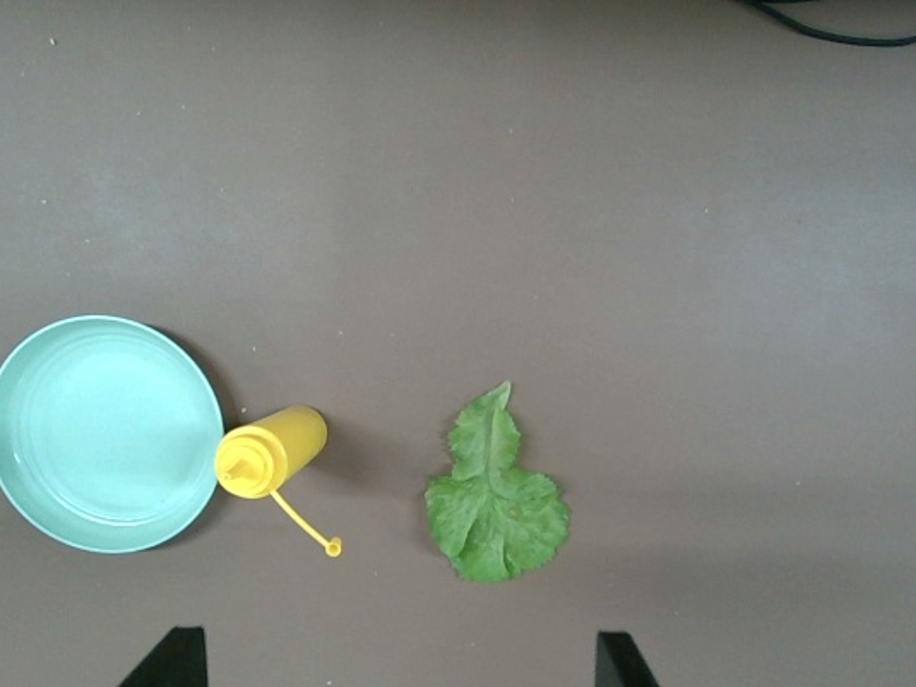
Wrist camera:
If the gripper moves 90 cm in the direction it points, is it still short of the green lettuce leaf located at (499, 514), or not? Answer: no
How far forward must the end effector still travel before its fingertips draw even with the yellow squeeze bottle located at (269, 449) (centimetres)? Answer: 25.6 cm.
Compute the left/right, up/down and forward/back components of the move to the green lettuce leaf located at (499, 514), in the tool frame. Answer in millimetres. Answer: The TCP reaches the green lettuce leaf located at (499, 514) after a tool-frame translation of 55 mm right, 78 mm down and 390 mm forward.
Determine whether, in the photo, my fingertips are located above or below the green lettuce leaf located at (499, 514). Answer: In the photo, the fingertips are below the green lettuce leaf located at (499, 514).
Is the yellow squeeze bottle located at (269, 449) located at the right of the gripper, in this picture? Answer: no
